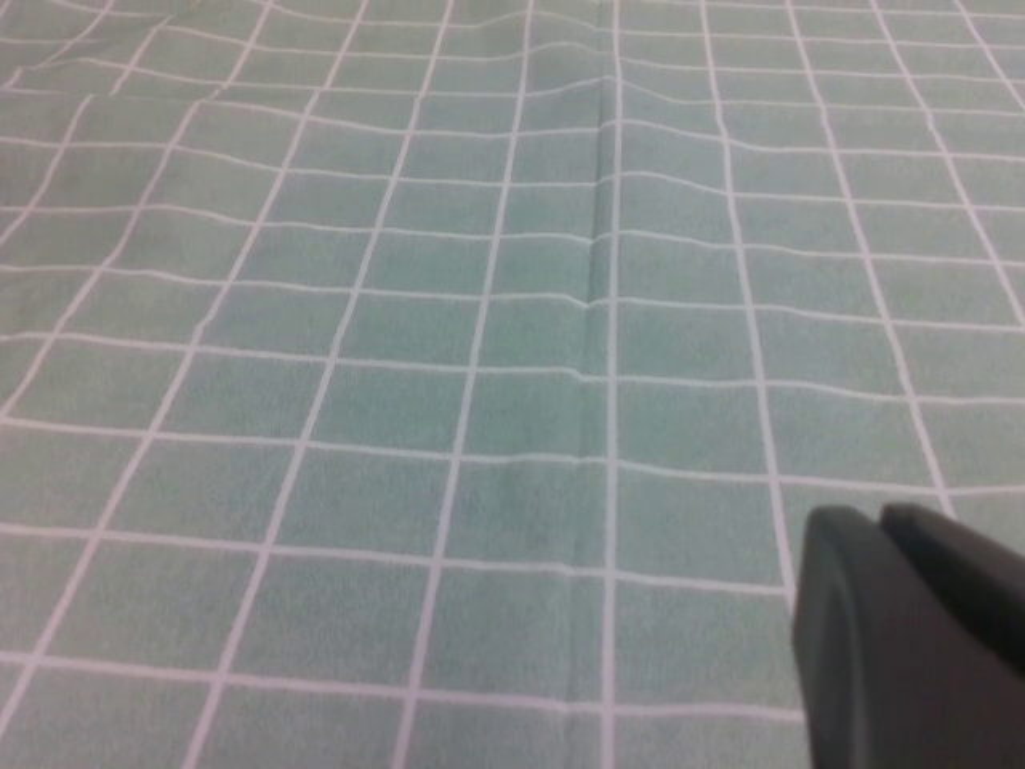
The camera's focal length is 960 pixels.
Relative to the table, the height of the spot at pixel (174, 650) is 0 cm.
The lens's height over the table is 22 cm.
